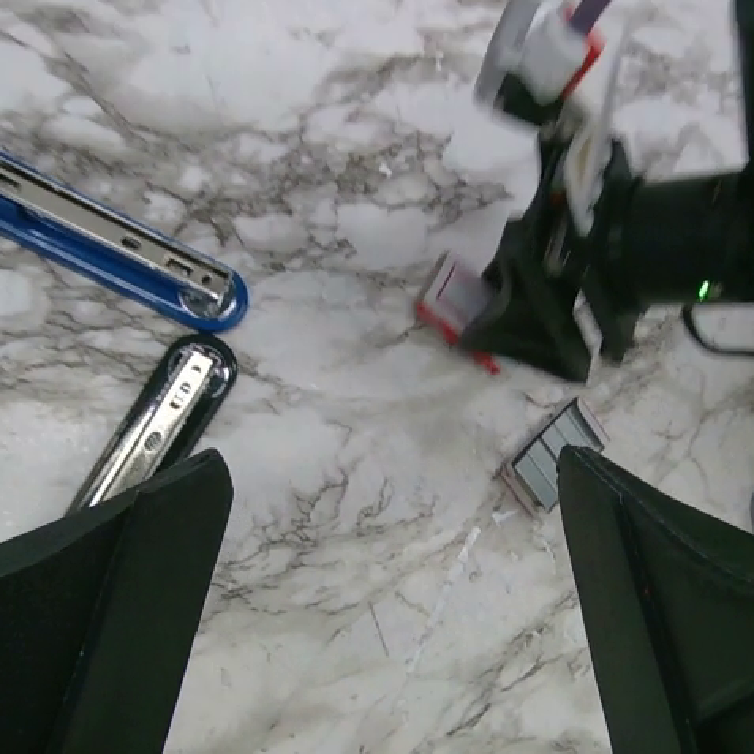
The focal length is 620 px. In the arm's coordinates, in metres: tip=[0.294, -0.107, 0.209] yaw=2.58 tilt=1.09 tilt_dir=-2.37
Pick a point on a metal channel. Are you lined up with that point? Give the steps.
Metal channel: pixel (149, 430)
Spot straight below the gripper: (254, 474)
Offset right in the image: about -0.052 m
Offset up in the image: about 0.021 m
Image right, in the arm's axes = (cos(yaw), sin(yaw)) = (cos(2.58), sin(2.58)) = (-0.846, 0.533)
Image up, in the arm's axes = (-sin(yaw), cos(yaw)) = (-0.533, -0.846)
Move = offset right * image right + offset up * image up = -0.052 * (-0.846, 0.533) + 0.021 * (-0.533, -0.846) = (0.033, -0.045) m
New position = tip + move = (0.294, -0.107) + (0.033, -0.045) = (0.327, -0.152) m
Length of the move = sqrt(0.033^2 + (-0.045)^2) = 0.056 m
Lined up (within 0.02 m)? 0.056 >= 0.02, so no
